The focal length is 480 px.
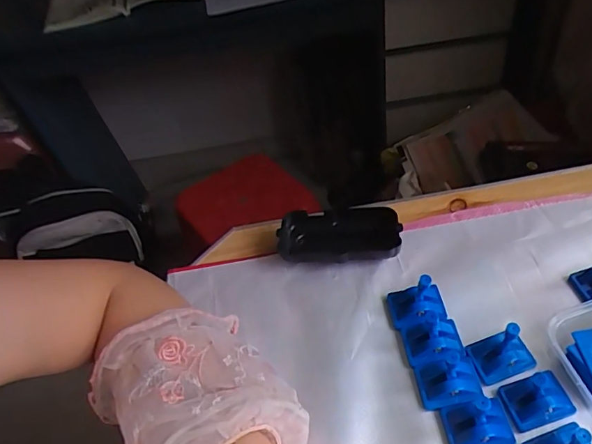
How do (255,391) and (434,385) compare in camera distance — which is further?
(434,385)

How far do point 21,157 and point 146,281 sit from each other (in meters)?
1.118

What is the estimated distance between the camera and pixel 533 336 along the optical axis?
0.363m

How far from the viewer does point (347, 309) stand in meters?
0.402

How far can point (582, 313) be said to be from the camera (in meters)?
0.335

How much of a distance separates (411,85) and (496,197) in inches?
31.77

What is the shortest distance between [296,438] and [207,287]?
177mm

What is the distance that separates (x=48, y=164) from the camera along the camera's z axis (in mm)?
1336

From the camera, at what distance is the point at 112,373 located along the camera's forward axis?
33.4cm

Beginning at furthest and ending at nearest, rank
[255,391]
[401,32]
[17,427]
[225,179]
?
[225,179] > [401,32] > [17,427] > [255,391]

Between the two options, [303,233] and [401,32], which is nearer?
[303,233]

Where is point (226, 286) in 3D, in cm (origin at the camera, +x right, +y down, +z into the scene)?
(-6.3, 6.0, 44.7)

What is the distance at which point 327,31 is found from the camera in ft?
3.688

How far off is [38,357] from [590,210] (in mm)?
475

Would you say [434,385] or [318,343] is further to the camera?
[318,343]

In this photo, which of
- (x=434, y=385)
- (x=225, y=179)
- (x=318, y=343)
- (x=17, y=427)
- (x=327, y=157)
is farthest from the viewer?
(x=327, y=157)

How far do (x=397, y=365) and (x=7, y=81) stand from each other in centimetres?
116.4

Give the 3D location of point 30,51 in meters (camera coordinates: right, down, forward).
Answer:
(-0.585, -0.378, 1.131)

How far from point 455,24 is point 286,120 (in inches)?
24.98

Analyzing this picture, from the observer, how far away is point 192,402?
0.928ft

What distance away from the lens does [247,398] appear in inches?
11.38

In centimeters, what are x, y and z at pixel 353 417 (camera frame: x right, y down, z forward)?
(4.3, 14.3, 34.1)

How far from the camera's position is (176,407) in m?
0.283
